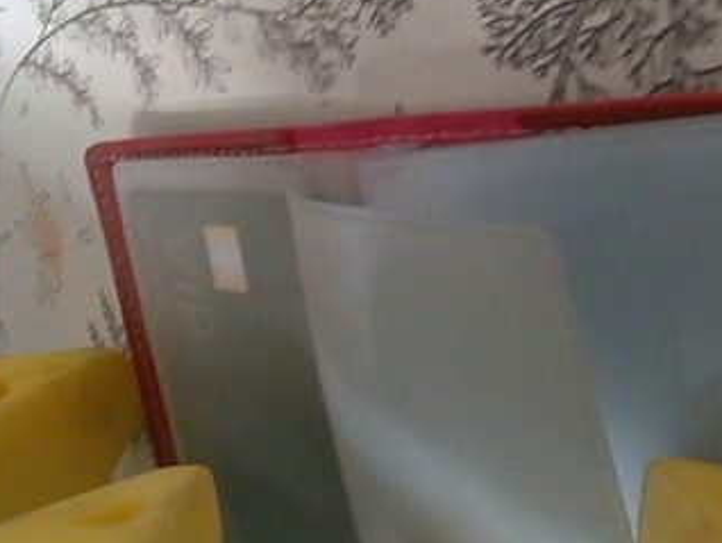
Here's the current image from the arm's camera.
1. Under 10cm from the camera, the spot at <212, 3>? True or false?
False.
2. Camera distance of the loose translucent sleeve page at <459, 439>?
About 11.1cm.
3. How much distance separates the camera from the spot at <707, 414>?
About 9.2cm.
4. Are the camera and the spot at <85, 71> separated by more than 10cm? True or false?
True.
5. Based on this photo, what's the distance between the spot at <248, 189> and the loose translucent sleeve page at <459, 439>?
About 5.0cm.
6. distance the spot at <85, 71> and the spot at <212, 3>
About 4.9cm.
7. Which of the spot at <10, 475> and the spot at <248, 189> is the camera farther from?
The spot at <10, 475>.
